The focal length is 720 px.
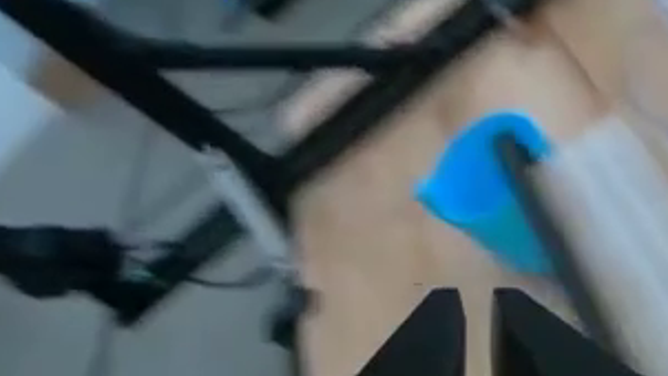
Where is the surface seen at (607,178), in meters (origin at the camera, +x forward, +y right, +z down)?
(0.309, 0.123, -0.004)

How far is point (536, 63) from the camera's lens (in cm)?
63.5

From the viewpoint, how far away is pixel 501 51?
68.2 centimetres

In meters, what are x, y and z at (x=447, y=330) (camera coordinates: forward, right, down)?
(0.087, 0.014, 0.018)

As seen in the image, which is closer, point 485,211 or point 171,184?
point 485,211

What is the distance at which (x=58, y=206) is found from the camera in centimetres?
431.6

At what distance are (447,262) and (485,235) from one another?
0.123 metres

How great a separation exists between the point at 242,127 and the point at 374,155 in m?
0.144

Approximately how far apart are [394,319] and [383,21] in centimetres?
45.4

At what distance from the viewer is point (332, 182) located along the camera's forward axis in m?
0.775

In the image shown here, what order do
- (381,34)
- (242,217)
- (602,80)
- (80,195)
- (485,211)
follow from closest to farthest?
(485,211) < (602,80) < (242,217) < (381,34) < (80,195)

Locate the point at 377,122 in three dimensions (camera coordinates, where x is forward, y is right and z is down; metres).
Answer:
(0.772, 0.049, -0.070)

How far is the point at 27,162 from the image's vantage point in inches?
209.01

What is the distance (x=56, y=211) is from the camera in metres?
4.294

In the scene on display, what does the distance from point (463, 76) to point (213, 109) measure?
0.258 meters

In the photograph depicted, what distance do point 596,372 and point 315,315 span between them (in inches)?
23.76

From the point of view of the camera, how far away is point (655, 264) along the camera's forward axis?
26.8 cm

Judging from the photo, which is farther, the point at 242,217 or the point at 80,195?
the point at 80,195

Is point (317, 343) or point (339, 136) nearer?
point (317, 343)

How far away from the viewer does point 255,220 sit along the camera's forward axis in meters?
0.758

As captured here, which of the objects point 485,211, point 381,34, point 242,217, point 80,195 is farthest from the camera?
point 80,195

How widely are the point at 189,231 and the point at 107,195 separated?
3133mm

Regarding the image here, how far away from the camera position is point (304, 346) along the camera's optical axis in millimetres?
651
